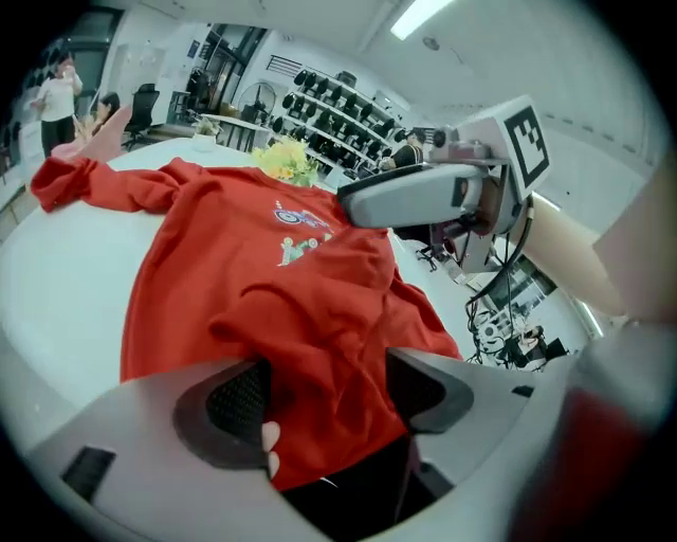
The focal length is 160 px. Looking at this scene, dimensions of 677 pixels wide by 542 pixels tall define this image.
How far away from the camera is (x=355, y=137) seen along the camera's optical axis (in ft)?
7.281

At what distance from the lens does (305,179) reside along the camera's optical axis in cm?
35.0

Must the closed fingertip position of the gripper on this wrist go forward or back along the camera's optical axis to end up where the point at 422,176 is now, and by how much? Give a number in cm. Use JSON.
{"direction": "back", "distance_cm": 2.6}

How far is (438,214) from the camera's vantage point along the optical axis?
0.094m

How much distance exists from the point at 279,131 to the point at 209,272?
3042 mm

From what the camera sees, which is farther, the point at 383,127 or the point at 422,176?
the point at 383,127

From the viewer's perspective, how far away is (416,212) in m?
0.094

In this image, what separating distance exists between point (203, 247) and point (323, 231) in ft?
0.550

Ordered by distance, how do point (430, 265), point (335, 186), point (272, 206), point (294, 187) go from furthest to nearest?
1. point (430, 265)
2. point (335, 186)
3. point (294, 187)
4. point (272, 206)

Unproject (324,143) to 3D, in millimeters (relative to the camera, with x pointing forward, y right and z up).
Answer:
(2262, -183, 2158)

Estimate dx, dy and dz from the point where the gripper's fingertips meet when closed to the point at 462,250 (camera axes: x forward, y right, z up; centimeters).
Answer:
(1.9, 11.5, 7.4)

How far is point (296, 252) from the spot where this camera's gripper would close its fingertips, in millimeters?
129

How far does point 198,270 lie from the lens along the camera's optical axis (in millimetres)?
114

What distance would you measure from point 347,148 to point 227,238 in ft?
9.930

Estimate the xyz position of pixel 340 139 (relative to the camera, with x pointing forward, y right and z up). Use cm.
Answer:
(224.5, 8.5, 223.9)

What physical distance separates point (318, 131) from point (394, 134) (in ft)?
4.166

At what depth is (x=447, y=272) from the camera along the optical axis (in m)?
4.016

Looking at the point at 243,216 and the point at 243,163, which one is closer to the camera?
the point at 243,216

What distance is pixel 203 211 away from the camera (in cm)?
14.7

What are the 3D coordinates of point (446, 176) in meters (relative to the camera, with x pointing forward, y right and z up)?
(0.080, 0.071, 0.061)

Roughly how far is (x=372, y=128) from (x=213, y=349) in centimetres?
325.2

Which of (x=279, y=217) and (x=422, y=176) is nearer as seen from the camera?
(x=422, y=176)

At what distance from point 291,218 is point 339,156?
2987 millimetres

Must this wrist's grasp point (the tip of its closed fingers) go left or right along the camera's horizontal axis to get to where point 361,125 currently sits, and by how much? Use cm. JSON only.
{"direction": "right", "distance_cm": 41.5}

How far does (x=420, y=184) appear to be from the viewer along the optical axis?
0.278ft

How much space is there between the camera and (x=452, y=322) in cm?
220.5

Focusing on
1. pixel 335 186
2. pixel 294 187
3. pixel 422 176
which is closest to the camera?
pixel 422 176
